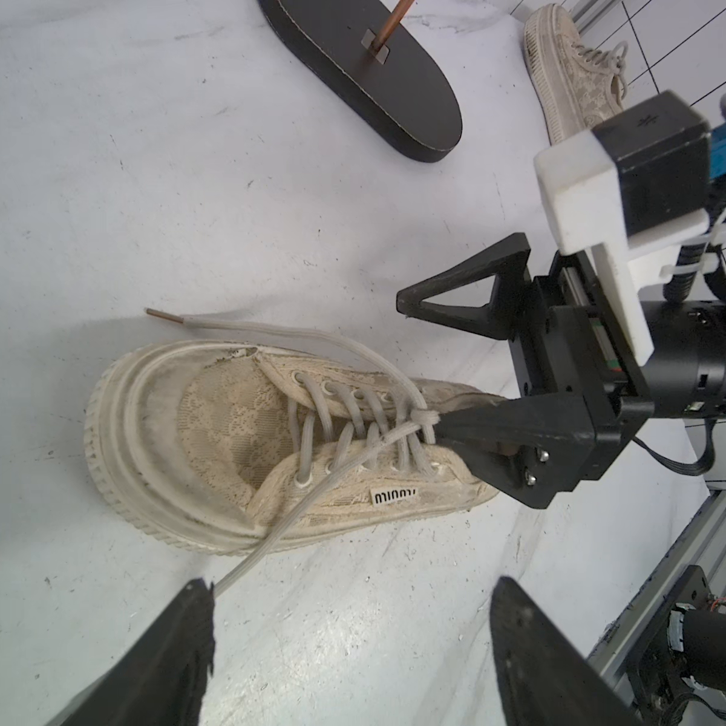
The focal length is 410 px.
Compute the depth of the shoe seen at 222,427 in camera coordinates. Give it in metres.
Around 0.18 metres
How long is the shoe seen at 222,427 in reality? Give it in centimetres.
Around 17 centimetres
